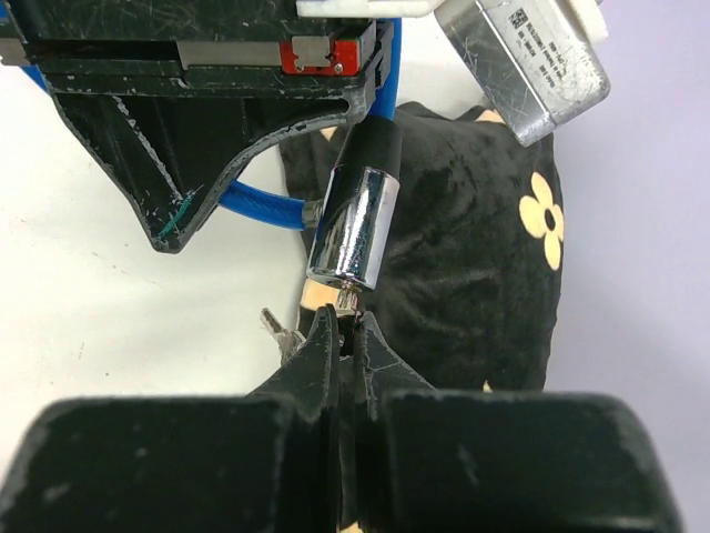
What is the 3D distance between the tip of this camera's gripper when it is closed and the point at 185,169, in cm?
8.0

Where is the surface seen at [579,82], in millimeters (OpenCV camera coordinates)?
(53, -43, 100)

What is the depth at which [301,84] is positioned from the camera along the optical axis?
11.5 centimetres

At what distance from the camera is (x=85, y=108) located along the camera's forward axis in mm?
137

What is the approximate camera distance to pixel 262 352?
18.99 inches

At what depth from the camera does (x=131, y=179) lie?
0.165m

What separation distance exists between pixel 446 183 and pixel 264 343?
26.0 cm

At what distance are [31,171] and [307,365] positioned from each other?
0.337 meters

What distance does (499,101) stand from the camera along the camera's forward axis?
10.6 cm

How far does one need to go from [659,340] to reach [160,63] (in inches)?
24.17

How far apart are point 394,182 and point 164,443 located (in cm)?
13.2

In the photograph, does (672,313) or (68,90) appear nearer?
(68,90)

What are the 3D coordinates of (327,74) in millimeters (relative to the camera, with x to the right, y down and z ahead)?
(-7, -50, 112)

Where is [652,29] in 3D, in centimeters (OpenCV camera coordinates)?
(34.6, -27.6, 49.7)

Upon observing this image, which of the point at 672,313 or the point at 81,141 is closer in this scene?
the point at 81,141

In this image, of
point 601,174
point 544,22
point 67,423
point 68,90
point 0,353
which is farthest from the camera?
point 601,174

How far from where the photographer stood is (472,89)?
61.2 centimetres

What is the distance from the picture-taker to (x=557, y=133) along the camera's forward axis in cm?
59.2

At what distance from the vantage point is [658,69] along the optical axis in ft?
1.634

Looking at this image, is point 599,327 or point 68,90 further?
point 599,327

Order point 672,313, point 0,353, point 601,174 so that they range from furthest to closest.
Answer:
point 601,174 → point 672,313 → point 0,353

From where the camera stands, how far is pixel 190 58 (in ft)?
0.381

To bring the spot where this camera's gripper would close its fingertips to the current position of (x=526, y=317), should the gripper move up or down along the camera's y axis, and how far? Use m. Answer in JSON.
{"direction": "down", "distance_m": 0.031}

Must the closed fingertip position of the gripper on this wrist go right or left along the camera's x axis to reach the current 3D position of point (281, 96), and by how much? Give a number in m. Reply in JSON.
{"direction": "left", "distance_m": 0.018}

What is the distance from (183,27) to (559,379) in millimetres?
670

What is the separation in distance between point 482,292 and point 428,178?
4.49 inches

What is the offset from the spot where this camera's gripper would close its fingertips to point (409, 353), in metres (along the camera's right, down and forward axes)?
(0.053, 0.063, 0.254)
